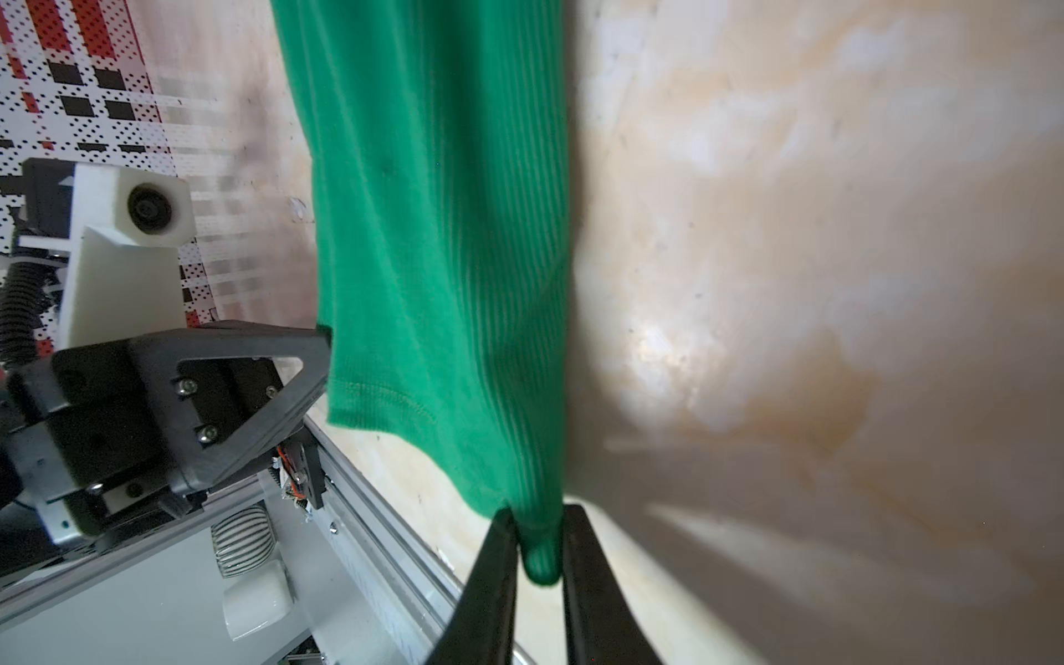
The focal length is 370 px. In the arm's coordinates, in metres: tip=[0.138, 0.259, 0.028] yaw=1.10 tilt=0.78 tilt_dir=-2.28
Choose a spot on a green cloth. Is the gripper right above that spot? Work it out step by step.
Green cloth: pixel (426, 84)
Spot straight below the gripper: (534, 538)
Gap right in the image ≈ -0.021 m
Gap up in the image ≈ 0.097 m
Image right, in the arm's axes = (cos(yaw), sin(yaw)) = (cos(1.10), sin(1.10)) = (0.454, 0.891)
Image up, in the arm's axes = (-sin(yaw), cos(yaw)) = (-0.891, 0.454)
Move = gap right × image right + gap up × image up = -0.021 × (0.454, 0.891) + 0.097 × (-0.891, 0.454) = (-0.096, 0.025) m
Goal = tip + move = (0.138, 0.259) + (-0.096, 0.025) = (0.042, 0.284) m
Distance to move = √((-0.096)² + 0.025²) = 0.099 m
Lined up (within 0.02 m)? 0.099 ≥ 0.02, so no
